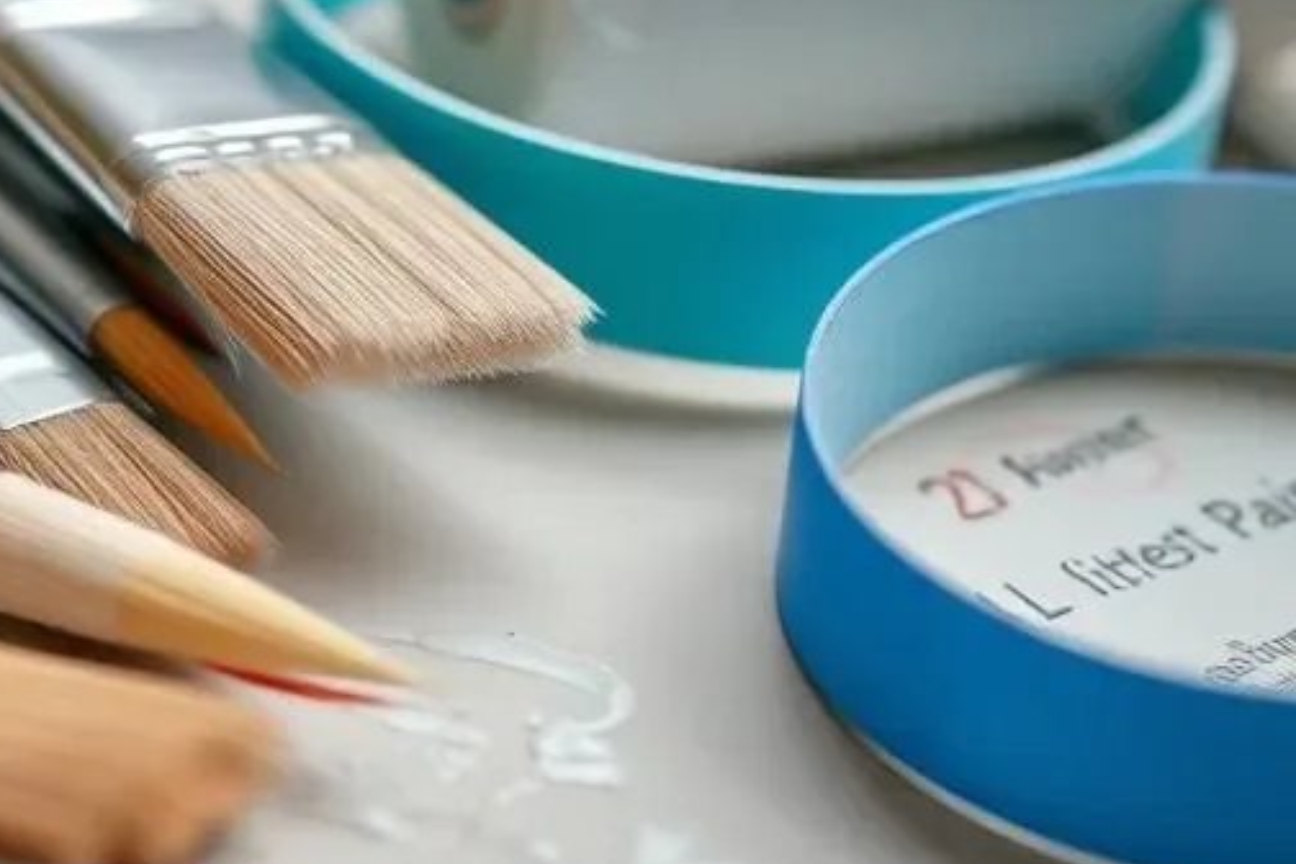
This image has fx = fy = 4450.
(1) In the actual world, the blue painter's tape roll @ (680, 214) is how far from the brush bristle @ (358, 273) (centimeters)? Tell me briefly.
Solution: approx 4.5 cm
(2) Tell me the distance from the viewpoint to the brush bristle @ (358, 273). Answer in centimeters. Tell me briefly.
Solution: Depth: 41.7 cm.
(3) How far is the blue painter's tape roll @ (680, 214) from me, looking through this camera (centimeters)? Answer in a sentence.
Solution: It's about 44.7 cm away.
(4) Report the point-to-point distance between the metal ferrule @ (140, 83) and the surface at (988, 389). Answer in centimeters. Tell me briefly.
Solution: About 9.2 cm apart.
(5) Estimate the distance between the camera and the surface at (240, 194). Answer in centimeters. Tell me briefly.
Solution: 43.0 cm, roughly.
